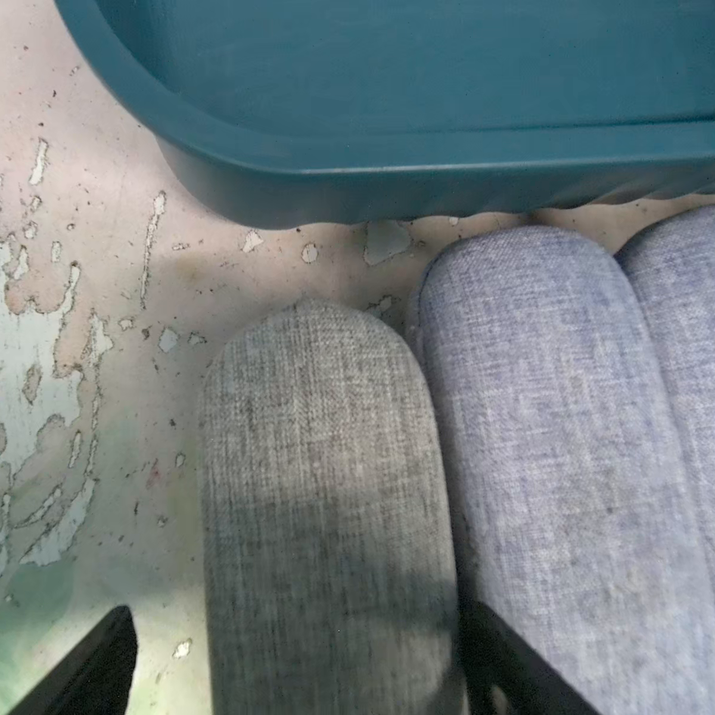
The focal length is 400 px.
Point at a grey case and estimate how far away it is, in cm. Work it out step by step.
Pixel: (321, 471)
Opposite edges: (202, 516), (447, 504)
Apparent span = √((447 − 202)² + (516 − 504)²) = 245 px
Actual span ≈ 5.3 cm
Depth = focal length × actual span / apparent span = 400 × 5.3 / 245 = 8.7 cm
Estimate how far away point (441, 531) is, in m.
0.088
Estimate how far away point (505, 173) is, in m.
0.093
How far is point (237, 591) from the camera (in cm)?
8.2
